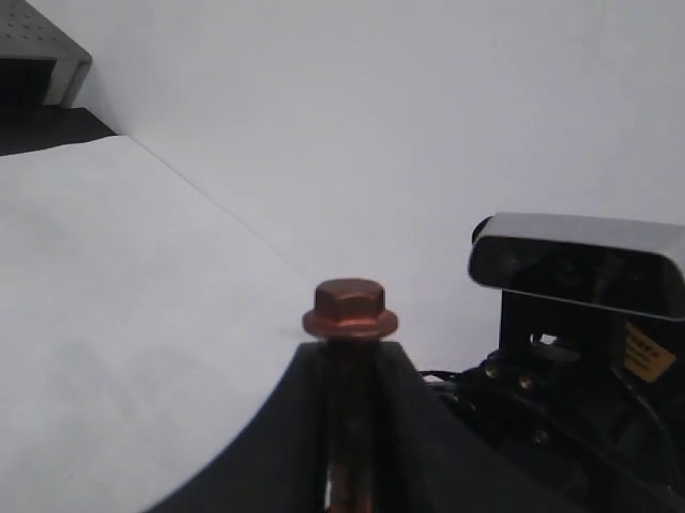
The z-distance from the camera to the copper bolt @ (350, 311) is 10.8 centimeters.
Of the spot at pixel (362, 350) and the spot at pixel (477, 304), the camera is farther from the spot at pixel (477, 304).
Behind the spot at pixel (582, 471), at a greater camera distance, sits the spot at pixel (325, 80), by 45.1 centimeters.
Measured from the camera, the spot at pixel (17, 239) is 48.4 centimeters away.
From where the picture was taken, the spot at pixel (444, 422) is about 8.3 centimeters away.
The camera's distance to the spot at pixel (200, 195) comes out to 72.9 centimeters.
